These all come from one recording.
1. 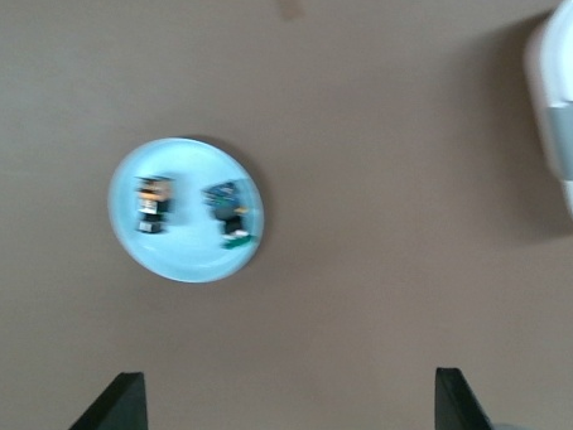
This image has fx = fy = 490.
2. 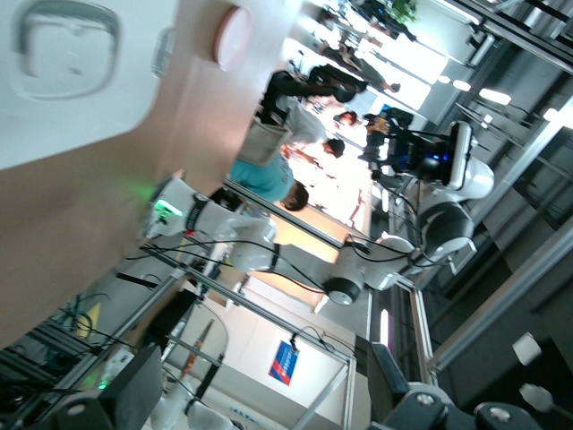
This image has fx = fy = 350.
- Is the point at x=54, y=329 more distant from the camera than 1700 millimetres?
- no
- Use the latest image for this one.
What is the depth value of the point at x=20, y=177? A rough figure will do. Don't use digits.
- five hundred fifty-one millimetres
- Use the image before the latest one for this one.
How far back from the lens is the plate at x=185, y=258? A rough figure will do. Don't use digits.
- six hundred thirty-nine millimetres
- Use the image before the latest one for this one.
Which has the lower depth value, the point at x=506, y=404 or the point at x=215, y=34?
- the point at x=215, y=34
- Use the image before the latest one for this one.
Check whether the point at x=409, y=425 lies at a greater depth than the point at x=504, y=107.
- yes
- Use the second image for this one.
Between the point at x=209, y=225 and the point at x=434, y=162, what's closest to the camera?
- the point at x=434, y=162
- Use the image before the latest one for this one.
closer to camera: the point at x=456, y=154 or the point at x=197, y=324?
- the point at x=456, y=154
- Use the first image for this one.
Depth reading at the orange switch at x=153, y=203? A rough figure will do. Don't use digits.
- five hundred ninety-five millimetres
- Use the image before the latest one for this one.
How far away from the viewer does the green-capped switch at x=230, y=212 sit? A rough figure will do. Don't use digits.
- five hundred eighty-one millimetres
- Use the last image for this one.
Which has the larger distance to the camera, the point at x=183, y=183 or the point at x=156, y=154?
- the point at x=183, y=183
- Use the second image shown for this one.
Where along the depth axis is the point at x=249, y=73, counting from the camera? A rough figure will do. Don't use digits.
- one thousand three hundred fourteen millimetres
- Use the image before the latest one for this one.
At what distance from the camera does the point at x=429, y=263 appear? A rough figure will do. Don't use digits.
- five hundred ninety-two millimetres
